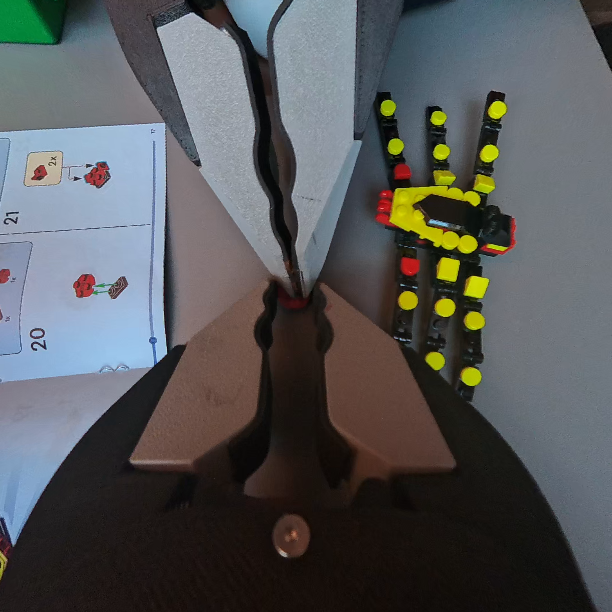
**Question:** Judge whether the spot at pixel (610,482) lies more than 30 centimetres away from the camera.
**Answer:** No.

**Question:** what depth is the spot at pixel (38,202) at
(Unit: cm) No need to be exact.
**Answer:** 16 centimetres.

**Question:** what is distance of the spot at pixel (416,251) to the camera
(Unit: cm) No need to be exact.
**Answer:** 15 centimetres.

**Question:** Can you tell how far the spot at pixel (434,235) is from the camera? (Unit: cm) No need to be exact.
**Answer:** 15 centimetres.

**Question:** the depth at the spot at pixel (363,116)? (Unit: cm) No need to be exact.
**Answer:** 10 centimetres.

